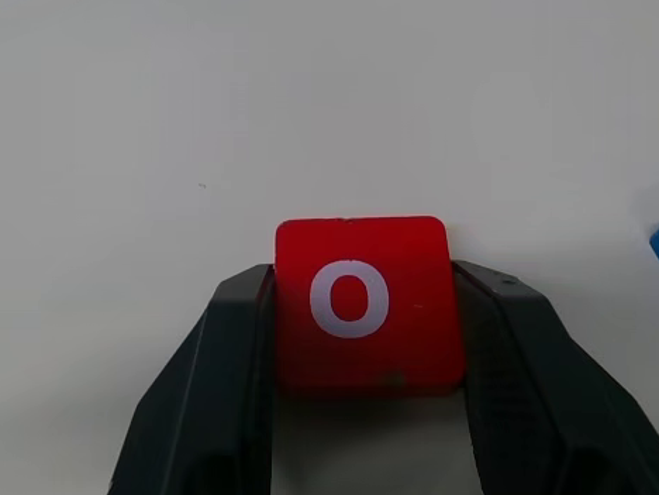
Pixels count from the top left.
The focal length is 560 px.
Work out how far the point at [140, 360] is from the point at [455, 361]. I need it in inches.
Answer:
About 2.4 in, straight-line.
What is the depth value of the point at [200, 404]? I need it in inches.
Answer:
The depth is 2.5 in.
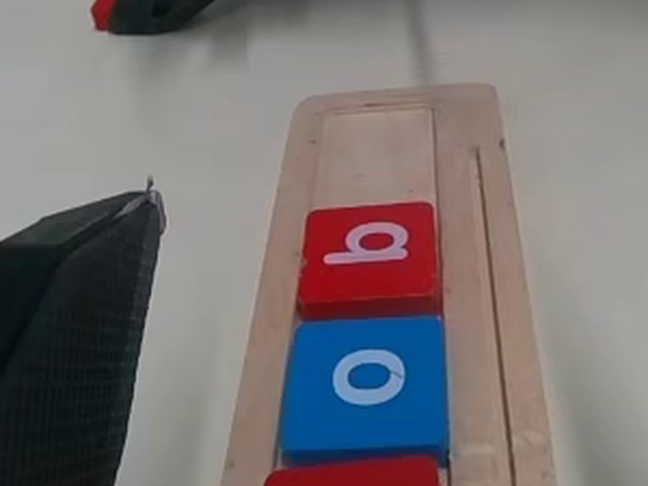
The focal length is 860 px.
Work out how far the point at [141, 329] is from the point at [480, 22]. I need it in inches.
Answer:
About 8.5 in, straight-line.
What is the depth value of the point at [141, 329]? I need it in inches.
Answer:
The depth is 4.0 in.
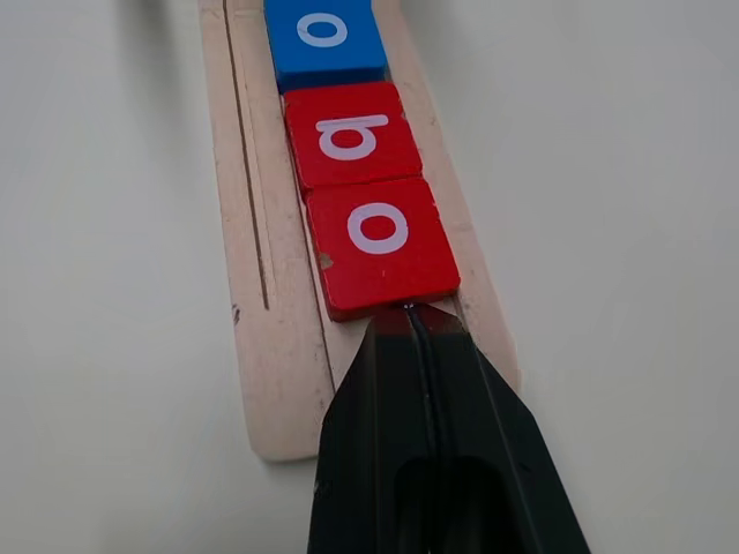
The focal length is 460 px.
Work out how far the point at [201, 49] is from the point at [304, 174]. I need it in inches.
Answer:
About 2.5 in, straight-line.
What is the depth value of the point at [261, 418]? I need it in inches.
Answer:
The depth is 3.9 in.
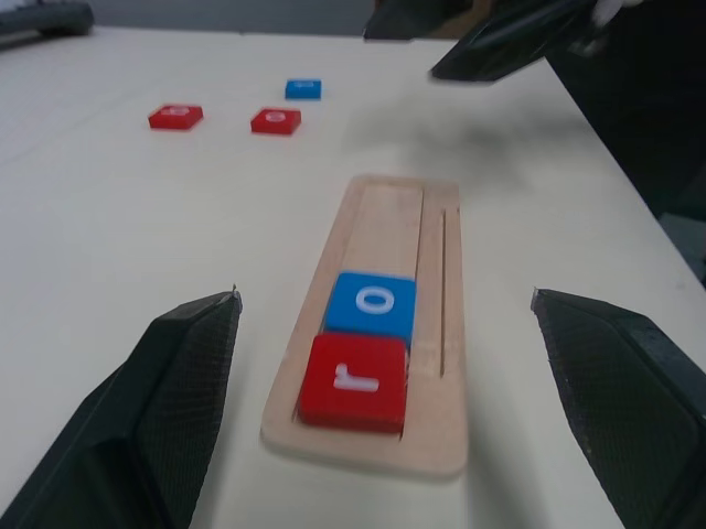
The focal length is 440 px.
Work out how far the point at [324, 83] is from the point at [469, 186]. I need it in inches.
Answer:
About 8.7 in, straight-line.
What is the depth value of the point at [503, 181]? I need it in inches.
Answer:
The depth is 10.2 in.
